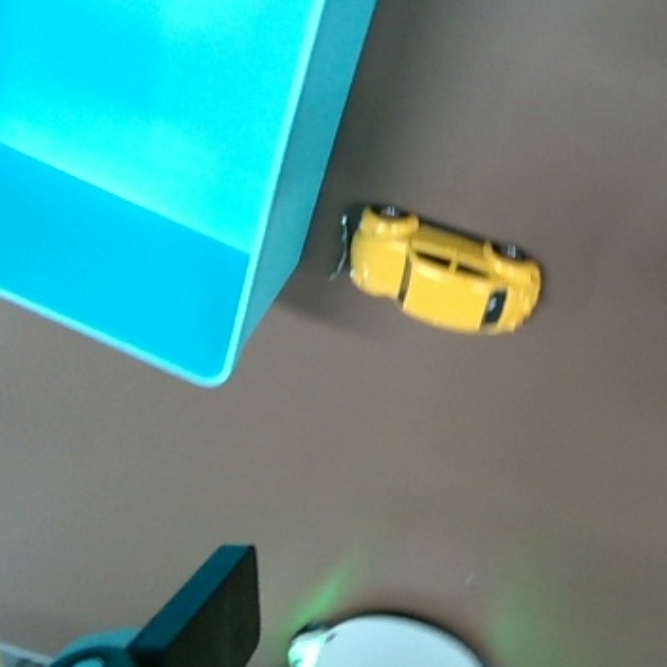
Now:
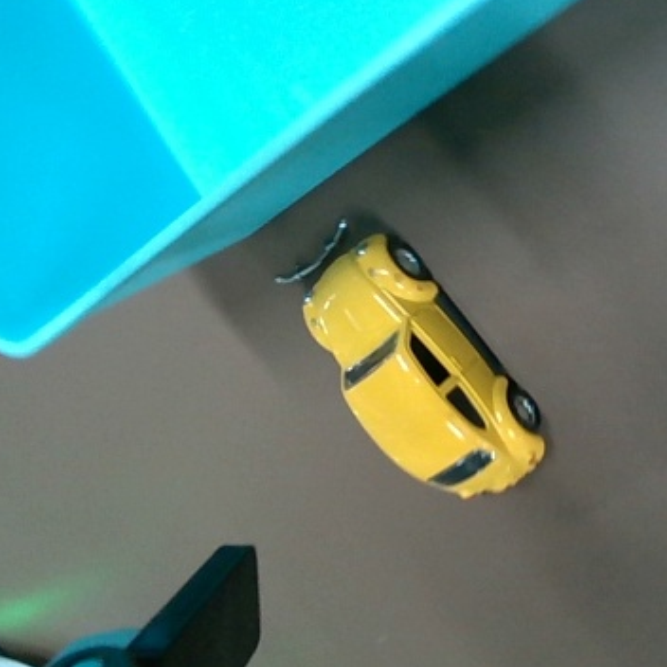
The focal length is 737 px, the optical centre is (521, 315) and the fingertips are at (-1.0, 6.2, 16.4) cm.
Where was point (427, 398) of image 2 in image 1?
[446, 280]
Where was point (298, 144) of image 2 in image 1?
[278, 188]
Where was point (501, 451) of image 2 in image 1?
[510, 285]
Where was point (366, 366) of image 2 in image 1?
[404, 286]
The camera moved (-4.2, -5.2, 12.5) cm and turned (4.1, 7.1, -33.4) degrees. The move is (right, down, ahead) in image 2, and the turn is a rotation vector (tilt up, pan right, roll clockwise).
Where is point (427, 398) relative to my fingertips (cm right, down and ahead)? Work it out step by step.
Same point in image 1: (446, 280)
Lens distortion: small
Corrected for the turn = (446, 280) rotated by (-4.1, -7.1, 33.4) degrees = (375, 267)
Parallax in y = 267 - 398 = -131 px
Pixels from centre = 267 - 315 = -48 px
Depth = (focal length * move down - pixels from centre * move ahead) / parallax = (737 * (-5.2) - (-48) * 12.5) / (-131) = (-3832.4 - (-600)) / (-131) = -3232.4 / (-131) = 24.7 cm
Right of the camera = (x - centre x) * depth / focal length = (427 - 521) * 24.7 / 737 = -3.2 cm
Down from the camera = (y - centre y) * depth / focal length = (398 - 315) * 24.7 / 737 = 2.8 cm
From the fingertips = (right, down, depth) - fingertips = (-3.2, 2.8, 24.7) - (-1.0, 6.2, 16.4) = (-2.2, -3.4, 8.3) cm
Between the fingers? no
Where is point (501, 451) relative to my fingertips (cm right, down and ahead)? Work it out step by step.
Same point in image 1: (510, 285)
Lens distortion: small
Corrected for the turn = (510, 285) rotated by (-4.1, -7.1, 33.4) degrees = (427, 308)
Parallax in y = 308 - 451 = -143 px
Pixels from centre = 308 - 315 = -7 px
Depth = (focal length * move down - pixels from centre * move ahead) / parallax = (737 * (-5.2) - (-7) * 12.5) / (-143) = (-3832.4 - (-87.5)) / (-143) = -3744.9 / (-143) = 26.2 cm
Right of the camera = (x - centre x) * depth / focal length = (501 - 521) * 26.2 / 737 = -0.7 cm
Down from the camera = (y - centre y) * depth / focal length = (451 - 315) * 26.2 / 737 = 4.8 cm
From the fingertips = (right, down, depth) - fingertips = (-0.7, 4.8, 26.2) - (-1.0, 6.2, 16.4) = (0.3, -1.4, 9.8) cm
Between the fingers? no
